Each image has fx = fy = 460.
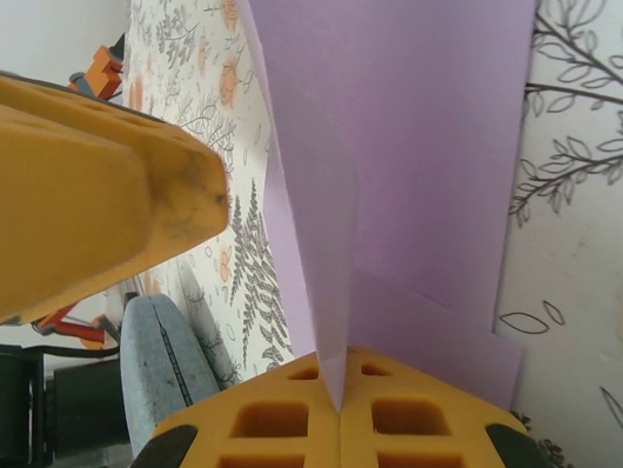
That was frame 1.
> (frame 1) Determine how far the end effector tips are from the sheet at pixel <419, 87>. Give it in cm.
6.0 centimetres away.
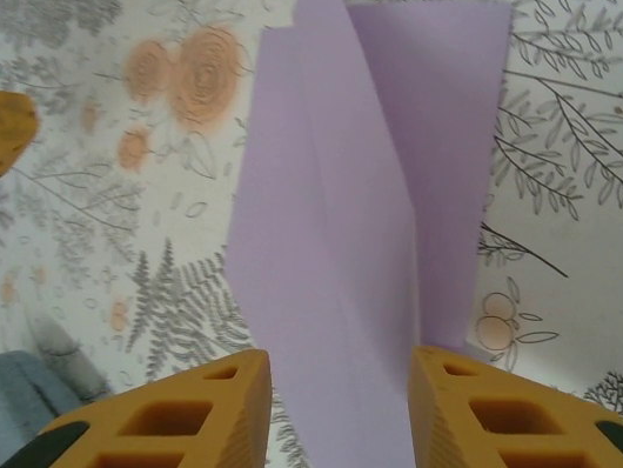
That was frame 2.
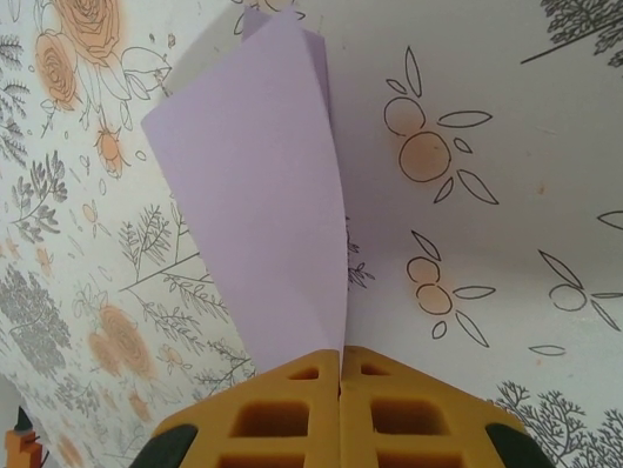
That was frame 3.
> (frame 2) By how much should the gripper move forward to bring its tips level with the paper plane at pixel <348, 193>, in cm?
Close to 6.8 centimetres.
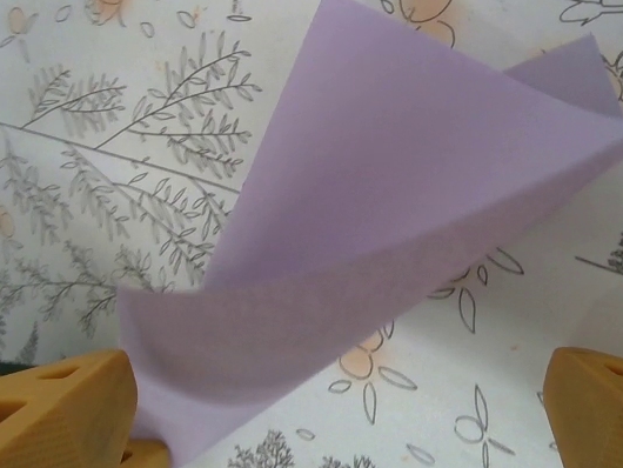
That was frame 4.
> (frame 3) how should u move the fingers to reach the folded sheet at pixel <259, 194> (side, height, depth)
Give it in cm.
2.3 centimetres to the left, 1.5 centimetres up and 5.2 centimetres forward, gripper frame.
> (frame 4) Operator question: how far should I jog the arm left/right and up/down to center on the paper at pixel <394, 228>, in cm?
Shift 1.3 centimetres to the right and 1.7 centimetres up.
